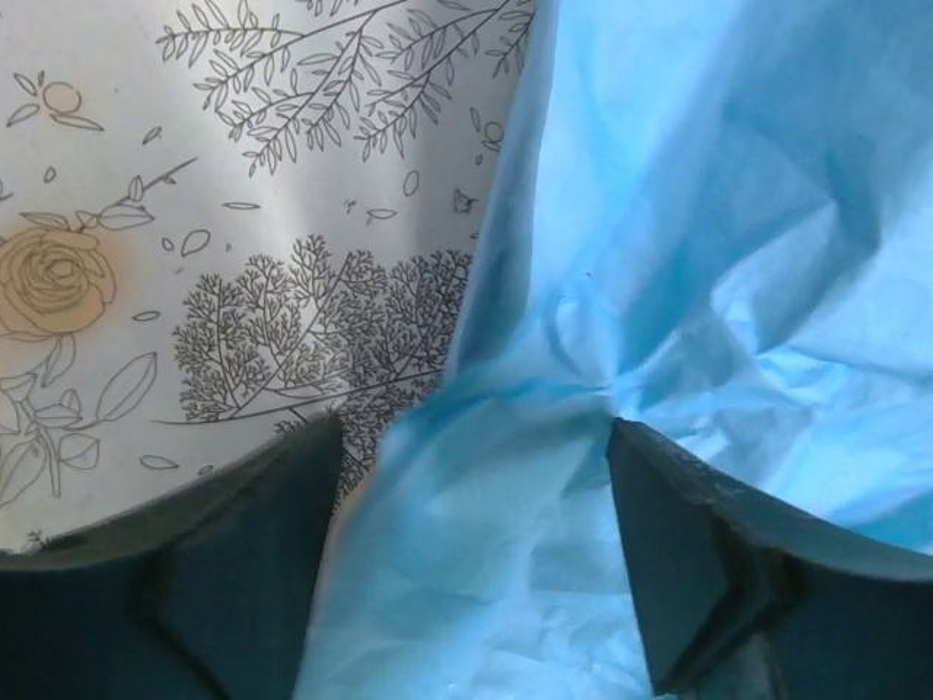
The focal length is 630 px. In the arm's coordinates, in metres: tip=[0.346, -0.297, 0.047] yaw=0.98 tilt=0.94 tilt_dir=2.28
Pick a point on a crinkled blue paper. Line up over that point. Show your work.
Crinkled blue paper: at (792, 234)
Going straight down, the gripper lands at: (472, 435)
Offset right in the image ~ 0.063 m
Offset up in the image ~ 0.046 m
Image right, in the arm's axes = (cos(yaw), sin(yaw)) = (cos(0.98), sin(0.98)) = (0.557, 0.830)
Image up, in the arm's axes = (-sin(yaw), cos(yaw)) = (-0.830, 0.557)
Move = offset right * image right + offset up * image up = 0.063 * (0.557, 0.830) + 0.046 * (-0.830, 0.557) = (-0.003, 0.078) m
Goal = tip + move = (0.346, -0.297) + (-0.003, 0.078) = (0.343, -0.219) m
Length of the move = sqrt((-0.003)**2 + 0.078**2) = 0.078 m
Lined up already (within 0.02 m)? 0.078 >= 0.02, so no
